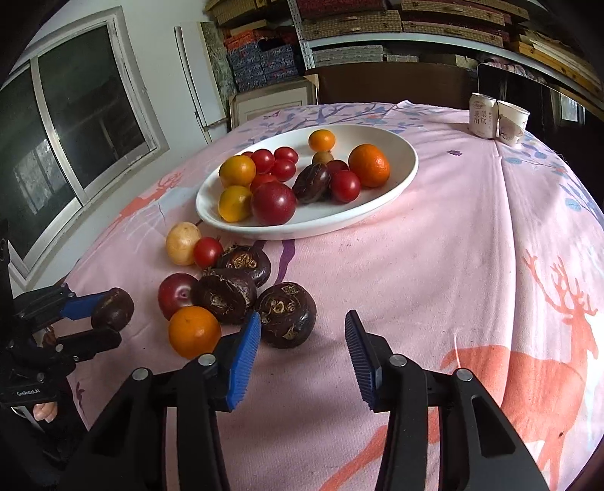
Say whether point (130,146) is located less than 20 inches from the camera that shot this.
No.

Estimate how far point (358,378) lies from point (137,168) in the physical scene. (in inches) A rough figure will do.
57

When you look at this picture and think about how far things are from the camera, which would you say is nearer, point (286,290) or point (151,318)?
point (286,290)

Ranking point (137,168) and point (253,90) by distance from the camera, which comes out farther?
point (253,90)

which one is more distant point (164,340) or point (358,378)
point (164,340)

